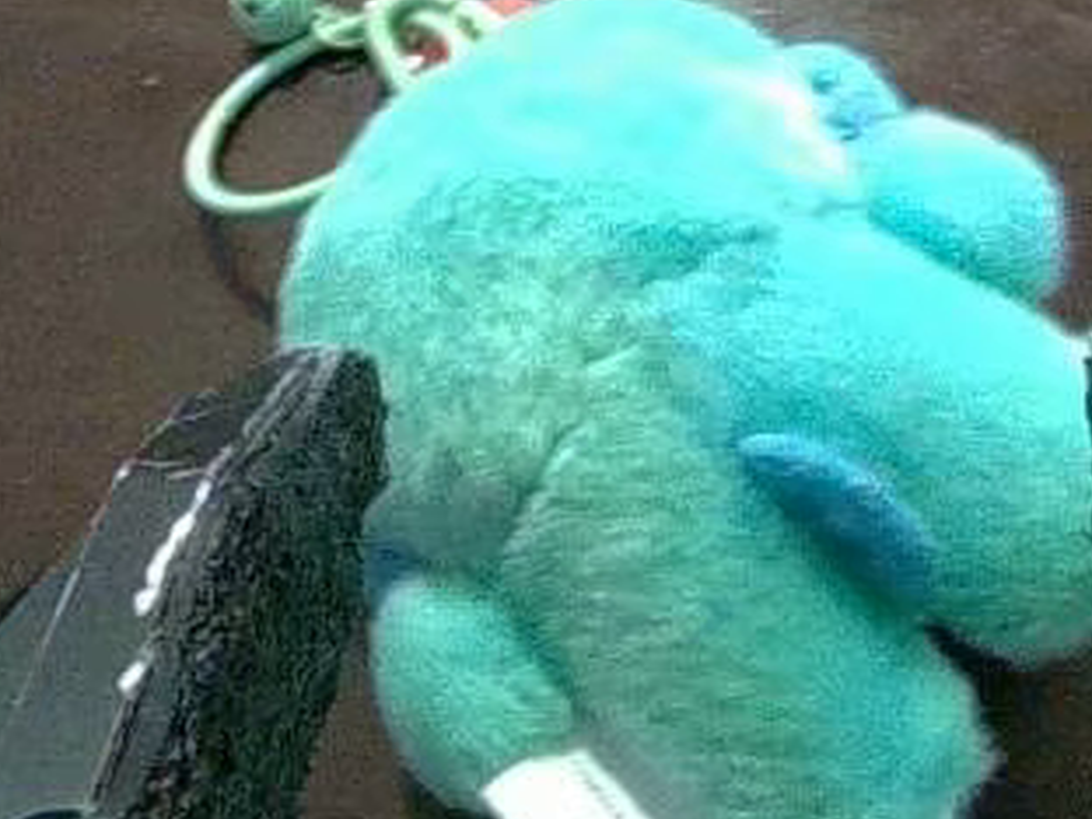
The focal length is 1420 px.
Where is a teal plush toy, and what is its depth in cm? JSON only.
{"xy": [687, 295], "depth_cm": 12.7}
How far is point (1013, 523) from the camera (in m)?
0.117
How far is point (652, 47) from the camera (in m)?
0.145
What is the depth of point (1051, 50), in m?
0.192
